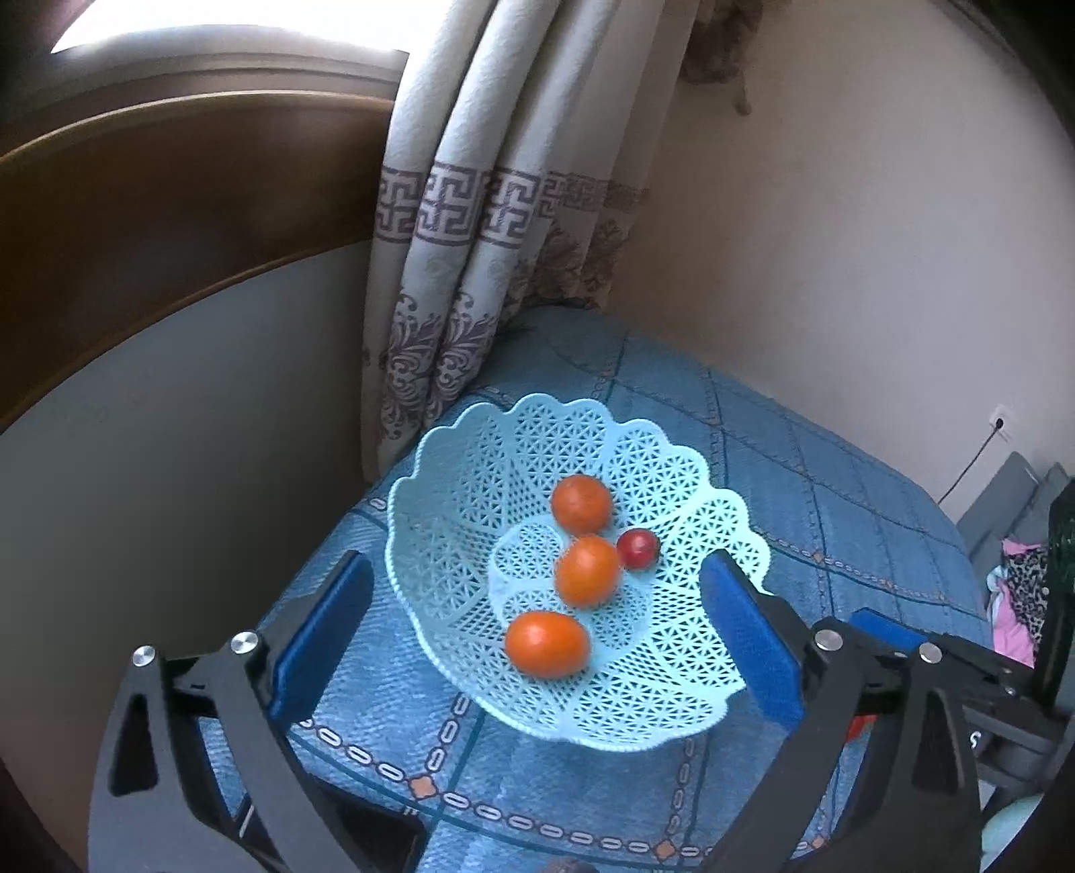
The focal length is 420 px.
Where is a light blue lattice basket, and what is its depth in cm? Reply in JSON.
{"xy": [672, 471], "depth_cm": 27.9}
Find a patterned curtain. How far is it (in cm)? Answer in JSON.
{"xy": [471, 222], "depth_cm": 22.3}
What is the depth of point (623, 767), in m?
0.161
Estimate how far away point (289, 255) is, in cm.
21.5
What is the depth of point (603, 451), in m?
0.287
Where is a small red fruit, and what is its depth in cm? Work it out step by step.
Position in the image: (637, 548)
Edges: (638, 528), (638, 571)
Size in pixels = 571 − 528 = 43 px
Real size ≈ 2.7 cm
Depth = focal length × real size ÷ size in pixels = 420 × 2.7 ÷ 43 = 26.4 cm
